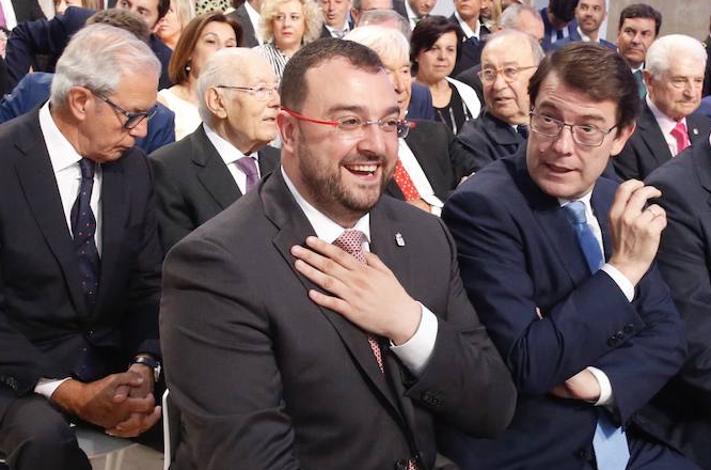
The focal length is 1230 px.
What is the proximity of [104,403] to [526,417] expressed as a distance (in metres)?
0.98

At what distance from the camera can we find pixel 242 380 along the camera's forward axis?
197 centimetres

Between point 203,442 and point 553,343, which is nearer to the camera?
point 203,442

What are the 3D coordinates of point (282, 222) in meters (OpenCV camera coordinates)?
(-0.12, -0.02, 2.10)

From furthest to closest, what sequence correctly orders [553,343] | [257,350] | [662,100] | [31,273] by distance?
[662,100], [31,273], [553,343], [257,350]

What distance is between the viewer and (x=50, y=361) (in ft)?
9.62

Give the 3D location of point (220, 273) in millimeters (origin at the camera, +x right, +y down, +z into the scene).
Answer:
(-216, 64, 1996)

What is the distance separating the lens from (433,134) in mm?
4209

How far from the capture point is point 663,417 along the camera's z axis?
2.74 m

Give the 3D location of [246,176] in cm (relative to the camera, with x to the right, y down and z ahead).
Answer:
(-30, -16, 343)

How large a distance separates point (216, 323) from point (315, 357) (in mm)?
171

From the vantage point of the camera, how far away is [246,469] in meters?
1.93

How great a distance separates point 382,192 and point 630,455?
82cm

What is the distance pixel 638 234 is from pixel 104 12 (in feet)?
9.60

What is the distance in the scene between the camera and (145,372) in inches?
115

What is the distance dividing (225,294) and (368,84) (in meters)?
0.44

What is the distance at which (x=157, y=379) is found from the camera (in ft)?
9.85

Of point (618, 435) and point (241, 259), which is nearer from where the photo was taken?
point (241, 259)

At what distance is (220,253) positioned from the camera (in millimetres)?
2008

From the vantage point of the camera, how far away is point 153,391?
2932 mm

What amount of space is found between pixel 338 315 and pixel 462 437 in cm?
51

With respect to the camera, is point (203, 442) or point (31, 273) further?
point (31, 273)

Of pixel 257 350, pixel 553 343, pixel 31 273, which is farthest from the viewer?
pixel 31 273
